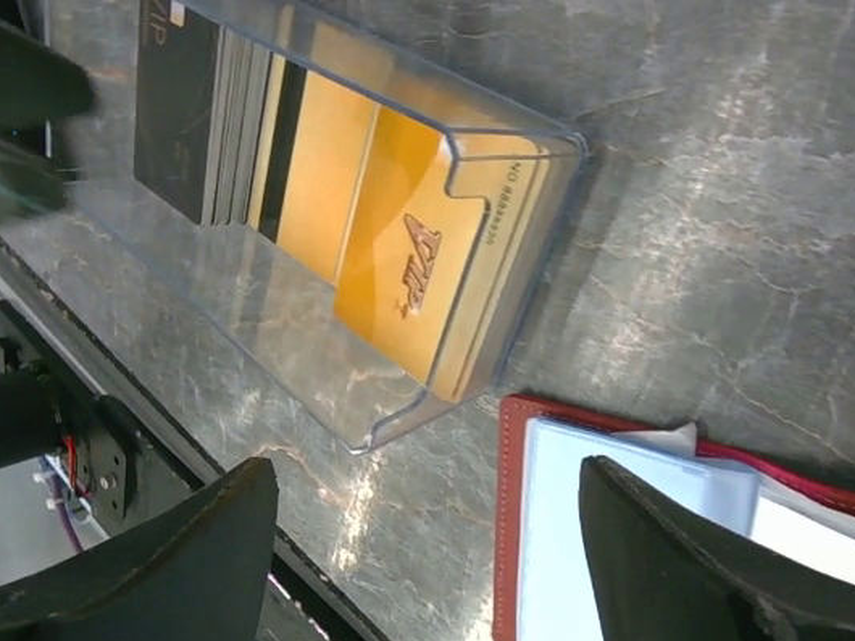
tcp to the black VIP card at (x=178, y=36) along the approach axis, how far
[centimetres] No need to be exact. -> Roughly 18cm.
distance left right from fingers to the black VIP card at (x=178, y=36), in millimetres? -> From here, 95mm to the left.
